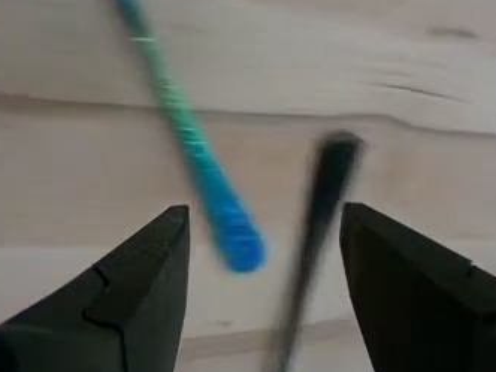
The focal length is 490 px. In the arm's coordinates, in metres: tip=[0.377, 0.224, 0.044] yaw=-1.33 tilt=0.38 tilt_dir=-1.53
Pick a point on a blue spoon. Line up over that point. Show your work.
Blue spoon: pixel (177, 121)
Spot straight below the gripper: (190, 130)
Error right in the picture ≈ -0.004 m
Error up in the picture ≈ 0.004 m
Picture right, in the arm's axes = (cos(yaw), sin(yaw)) = (cos(-1.33), sin(-1.33)) = (0.238, -0.971)
Picture up, in the arm's axes = (-sin(yaw), cos(yaw)) = (0.971, 0.238)
Move = error right · picture right + error up · picture up = -0.004 · (0.238, -0.971) + 0.004 · (0.971, 0.238) = (0.003, 0.005) m
Goal = tip + move = (0.377, 0.224) + (0.003, 0.005) = (0.380, 0.229) m
Length of the move = √(0.003² + 0.005²) = 0.006 m
Lined up before moving (within 0.02 m)? 0.006 < 0.02, so yes
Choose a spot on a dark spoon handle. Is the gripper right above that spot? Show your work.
Dark spoon handle: pixel (321, 221)
Spot straight below the gripper: (190, 130)
Error right in the picture ≈ 0.054 m
Error up in the picture ≈ -0.049 m
Picture right, in the arm's axes = (cos(yaw), sin(yaw)) = (cos(-1.33), sin(-1.33)) = (0.238, -0.971)
Picture up, in the arm's axes = (-sin(yaw), cos(yaw)) = (0.971, 0.238)
Move = error right · picture right + error up · picture up = 0.054 · (0.238, -0.971) + (-0.049) · (0.971, 0.238) = (-0.035, -0.064) m
Goal = tip + move = (0.377, 0.224) + (-0.035, -0.064) = (0.342, 0.160) m
Length of the move = √((-0.035)² + (-0.064)²) = 0.073 m
Lined up (within 0.02 m)? 0.073 ≥ 0.02, so no
